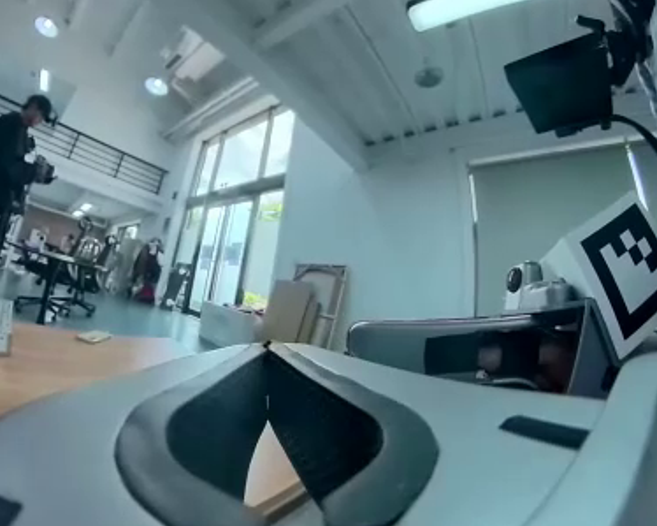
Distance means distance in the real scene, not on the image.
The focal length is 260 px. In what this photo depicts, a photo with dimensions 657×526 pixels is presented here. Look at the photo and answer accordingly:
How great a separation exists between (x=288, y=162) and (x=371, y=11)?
263.9 centimetres

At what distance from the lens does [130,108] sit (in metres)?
4.420

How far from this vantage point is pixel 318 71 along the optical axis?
6.434 ft

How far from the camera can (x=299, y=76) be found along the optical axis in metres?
1.916

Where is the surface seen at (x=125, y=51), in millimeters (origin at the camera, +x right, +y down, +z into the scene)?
(-3875, -4160, 3193)

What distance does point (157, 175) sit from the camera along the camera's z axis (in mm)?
5359

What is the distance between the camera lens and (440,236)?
2725 mm

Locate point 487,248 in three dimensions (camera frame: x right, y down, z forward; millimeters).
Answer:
(1588, -93, 2612)

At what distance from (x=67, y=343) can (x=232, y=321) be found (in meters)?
2.463

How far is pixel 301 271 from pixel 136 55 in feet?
17.783

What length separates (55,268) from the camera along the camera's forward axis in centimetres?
131.5

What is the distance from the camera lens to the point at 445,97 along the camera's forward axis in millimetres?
2240

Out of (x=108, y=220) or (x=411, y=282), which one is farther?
(x=108, y=220)

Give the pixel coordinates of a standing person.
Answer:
[2, 201]

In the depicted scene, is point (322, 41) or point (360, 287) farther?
point (360, 287)

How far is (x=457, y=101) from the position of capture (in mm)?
2260

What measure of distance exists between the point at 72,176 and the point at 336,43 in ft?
19.198

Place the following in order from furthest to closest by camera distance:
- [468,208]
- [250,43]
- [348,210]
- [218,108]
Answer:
1. [218,108]
2. [348,210]
3. [468,208]
4. [250,43]
